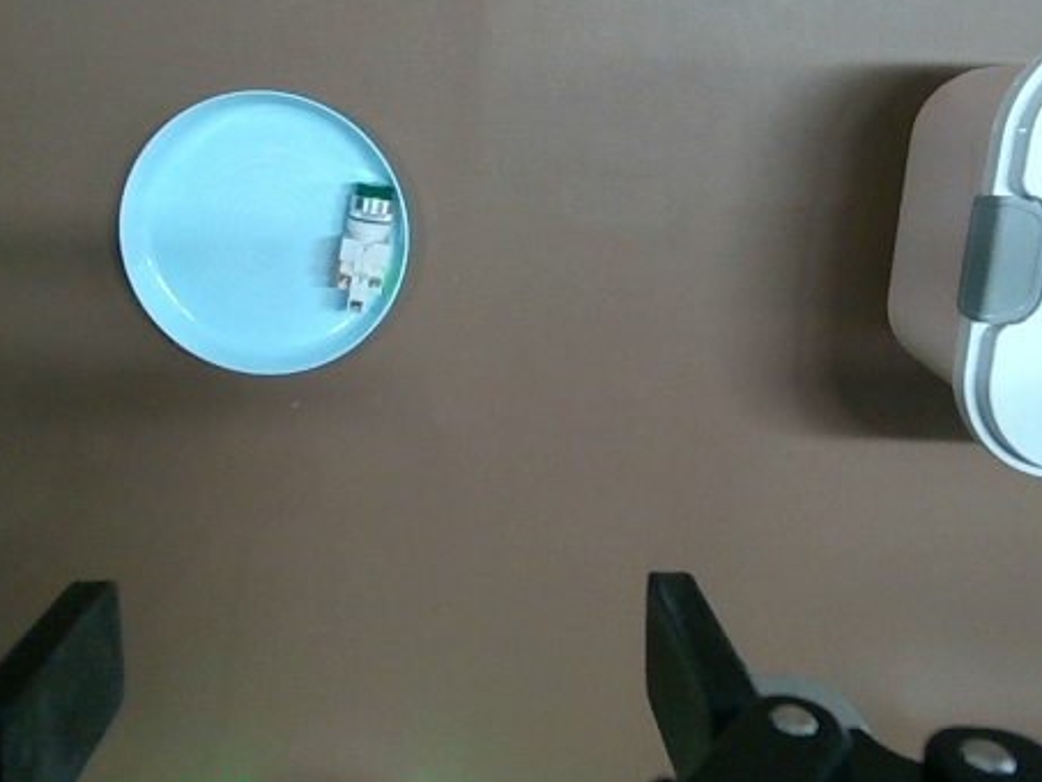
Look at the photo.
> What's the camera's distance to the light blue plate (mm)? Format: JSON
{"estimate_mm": 581}
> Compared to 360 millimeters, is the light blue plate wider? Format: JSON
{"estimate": false}
